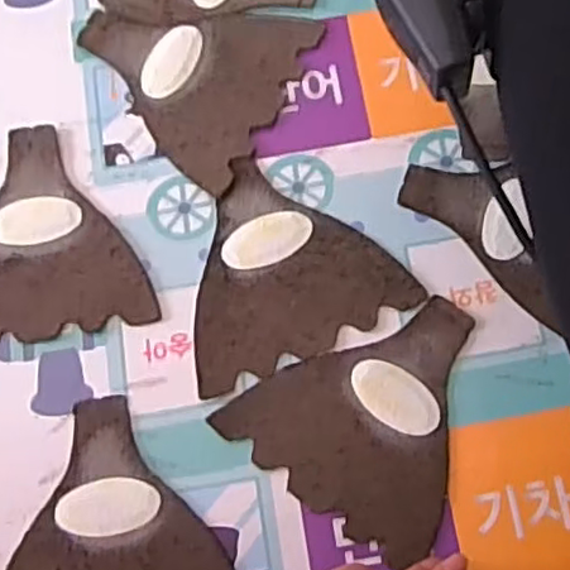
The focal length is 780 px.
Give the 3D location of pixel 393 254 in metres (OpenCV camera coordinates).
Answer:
(0.059, -0.016, 0.422)

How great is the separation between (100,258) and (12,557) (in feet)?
0.53

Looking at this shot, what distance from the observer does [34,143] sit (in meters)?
0.47

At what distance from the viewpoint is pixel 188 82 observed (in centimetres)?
47.7

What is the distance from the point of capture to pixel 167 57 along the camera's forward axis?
0.48m

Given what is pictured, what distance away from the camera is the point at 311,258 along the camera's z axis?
424 millimetres

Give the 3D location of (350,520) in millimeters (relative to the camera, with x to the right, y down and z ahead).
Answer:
(32, 115, 369)

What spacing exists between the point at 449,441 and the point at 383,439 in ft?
0.11

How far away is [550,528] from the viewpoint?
355 millimetres

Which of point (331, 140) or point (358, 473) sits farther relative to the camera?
point (331, 140)

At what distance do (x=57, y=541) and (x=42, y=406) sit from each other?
7.1cm

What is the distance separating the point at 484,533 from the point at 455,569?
0.130ft

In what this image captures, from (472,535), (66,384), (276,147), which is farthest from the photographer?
(276,147)

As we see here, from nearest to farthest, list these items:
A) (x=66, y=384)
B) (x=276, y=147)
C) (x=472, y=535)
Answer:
(x=472, y=535) < (x=66, y=384) < (x=276, y=147)

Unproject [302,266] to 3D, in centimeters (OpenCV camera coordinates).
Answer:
(1.0, -0.9, 42.3)

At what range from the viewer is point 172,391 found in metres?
0.41

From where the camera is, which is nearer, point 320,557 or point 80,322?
point 320,557

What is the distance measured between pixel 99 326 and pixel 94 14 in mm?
198

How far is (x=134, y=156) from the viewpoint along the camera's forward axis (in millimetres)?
465

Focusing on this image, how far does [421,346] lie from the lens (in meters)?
0.40

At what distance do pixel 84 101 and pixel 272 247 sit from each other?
0.486 ft

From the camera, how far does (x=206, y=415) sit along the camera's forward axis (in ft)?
1.30
